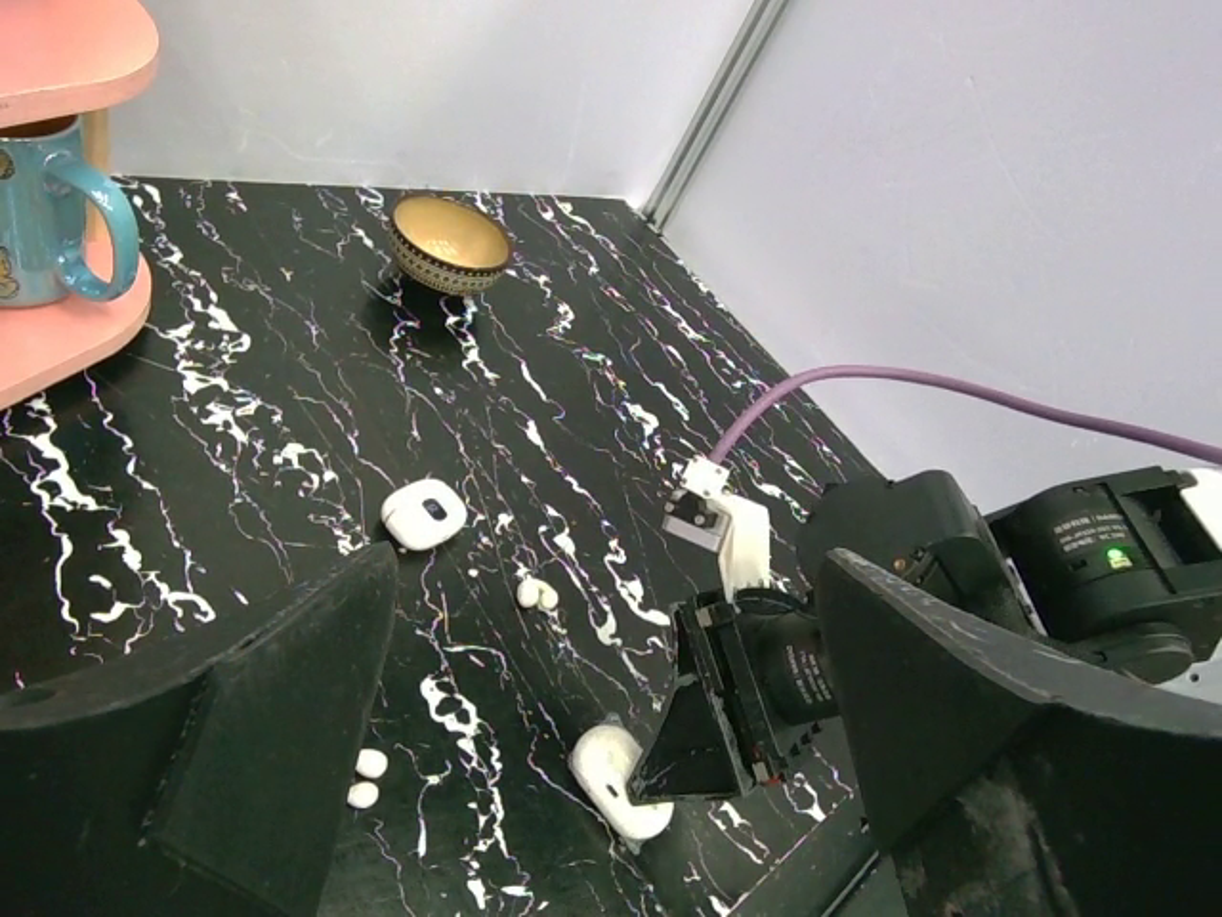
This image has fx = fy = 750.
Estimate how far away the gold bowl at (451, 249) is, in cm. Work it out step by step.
True size ≈ 10.3 cm
Edges: (392, 218), (502, 273)
Apparent size = √((502 − 392)² + (273 − 218)²) = 123 px
Distance from the camera = focal length × true size ÷ apparent size = 750 × 10.3 ÷ 123 = 62.8 cm
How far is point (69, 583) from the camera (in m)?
0.387
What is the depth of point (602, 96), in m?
0.844
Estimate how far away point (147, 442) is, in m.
0.460
